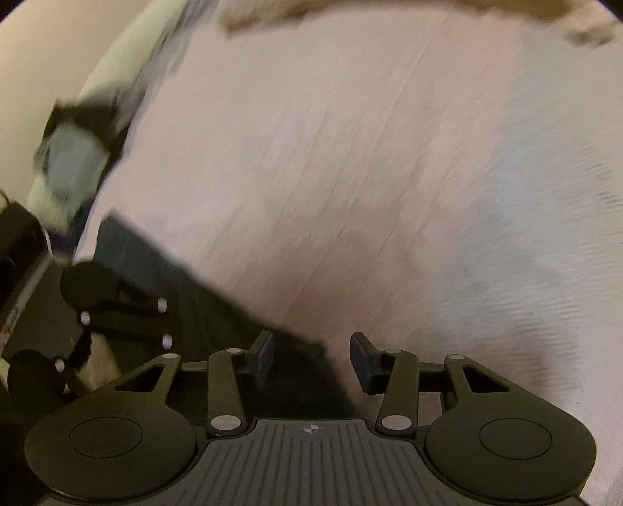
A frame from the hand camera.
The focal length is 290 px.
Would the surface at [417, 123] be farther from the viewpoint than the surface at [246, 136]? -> No.
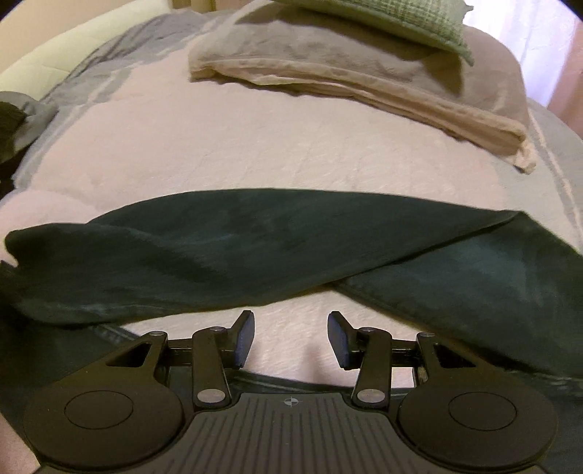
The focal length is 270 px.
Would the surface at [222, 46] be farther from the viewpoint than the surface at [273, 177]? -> Yes.
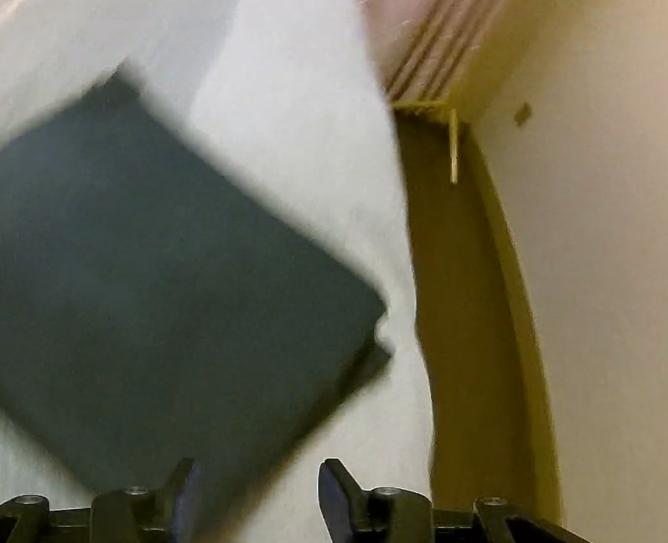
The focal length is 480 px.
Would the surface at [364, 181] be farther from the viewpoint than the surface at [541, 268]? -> No.
